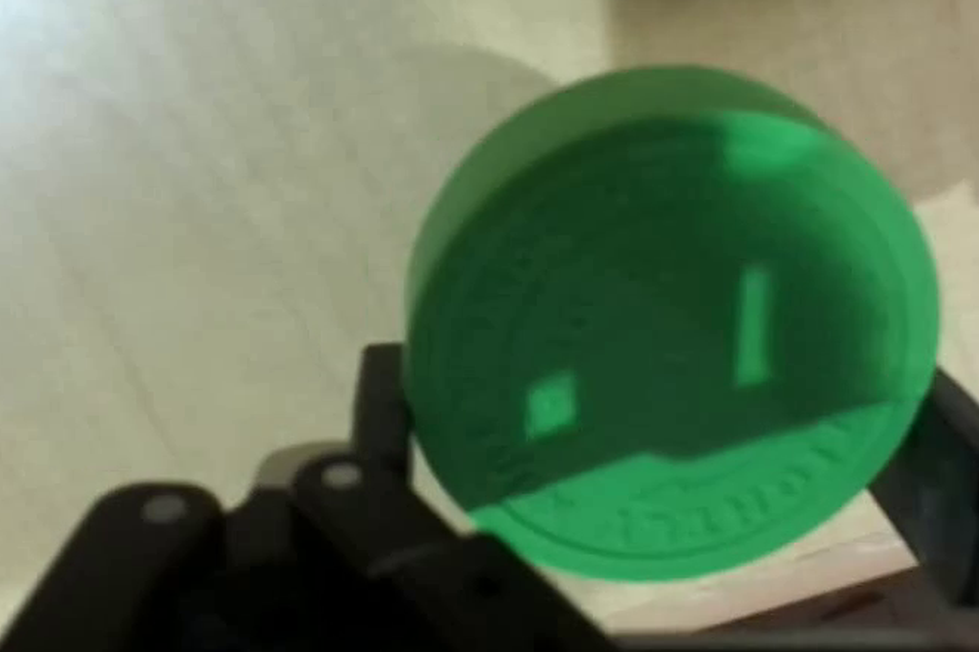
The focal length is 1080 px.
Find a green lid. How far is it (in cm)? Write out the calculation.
Location: (676, 470)
Endpoints: (407, 324), (938, 324)
Apparent span = 938 - 407 = 531 px
Actual span ~ 6.7 cm
Distance from the camera = focal length * actual span / apparent span = 1080 * 6.7 / 531 = 13.6 cm
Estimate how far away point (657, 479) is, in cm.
14.8
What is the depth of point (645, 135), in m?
0.12
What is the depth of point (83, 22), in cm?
20.1
